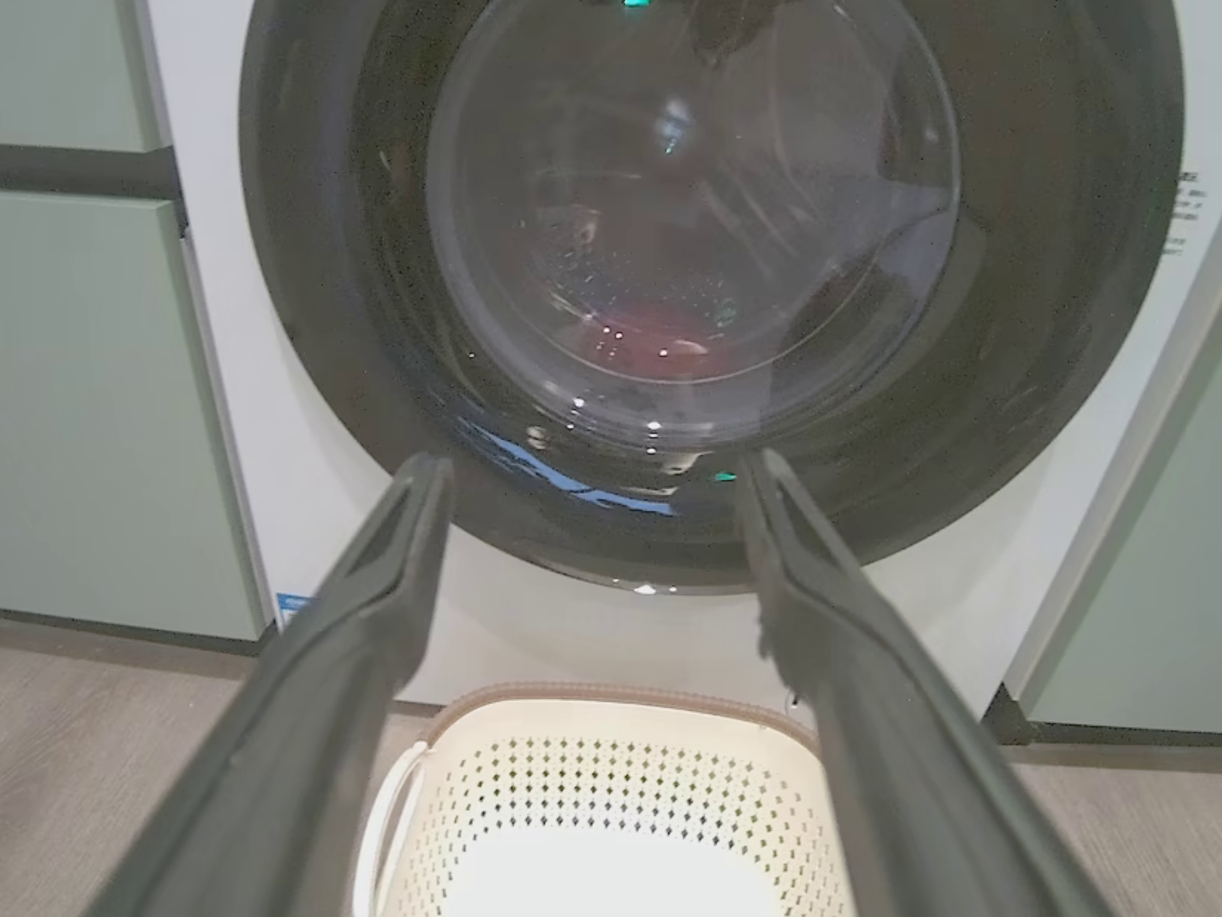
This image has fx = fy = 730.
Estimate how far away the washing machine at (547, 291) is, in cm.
44.4
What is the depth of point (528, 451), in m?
0.487
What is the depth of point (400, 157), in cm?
41.3
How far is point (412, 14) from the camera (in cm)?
36.6
